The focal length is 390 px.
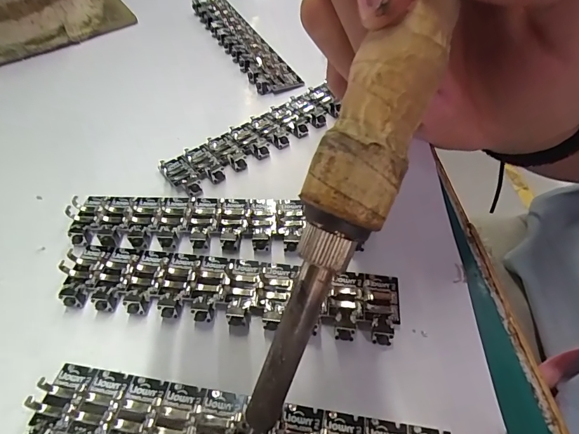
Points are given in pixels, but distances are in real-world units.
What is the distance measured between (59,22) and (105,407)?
0.734ft

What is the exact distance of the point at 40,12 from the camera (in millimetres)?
222

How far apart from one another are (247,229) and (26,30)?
7.50 inches

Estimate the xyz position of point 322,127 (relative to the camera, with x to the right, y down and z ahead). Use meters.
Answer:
(0.015, -0.041, 0.180)

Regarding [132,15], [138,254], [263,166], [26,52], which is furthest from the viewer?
[132,15]

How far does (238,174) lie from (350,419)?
0.100m

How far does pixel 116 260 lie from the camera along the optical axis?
13.8cm

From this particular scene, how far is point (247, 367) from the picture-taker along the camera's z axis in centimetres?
11.6

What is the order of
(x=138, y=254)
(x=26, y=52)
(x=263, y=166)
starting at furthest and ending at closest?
(x=26, y=52) → (x=263, y=166) → (x=138, y=254)

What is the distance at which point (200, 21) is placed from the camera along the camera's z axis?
24.5 cm

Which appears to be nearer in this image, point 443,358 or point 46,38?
point 443,358

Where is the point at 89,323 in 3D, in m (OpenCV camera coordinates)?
(-0.064, 0.034, 0.126)

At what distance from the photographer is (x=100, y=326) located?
0.126 m

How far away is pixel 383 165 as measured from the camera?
0.082 meters

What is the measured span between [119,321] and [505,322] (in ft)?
0.405

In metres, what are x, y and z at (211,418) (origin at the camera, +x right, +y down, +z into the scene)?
(-0.021, 0.055, 0.106)

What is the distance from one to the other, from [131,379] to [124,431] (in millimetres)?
14

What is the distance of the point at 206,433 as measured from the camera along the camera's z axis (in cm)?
10.3

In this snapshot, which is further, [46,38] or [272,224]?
[46,38]

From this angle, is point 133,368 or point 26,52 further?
point 26,52

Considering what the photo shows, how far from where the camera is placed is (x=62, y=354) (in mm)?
120

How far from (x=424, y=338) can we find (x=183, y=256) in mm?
84

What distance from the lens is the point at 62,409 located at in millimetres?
108
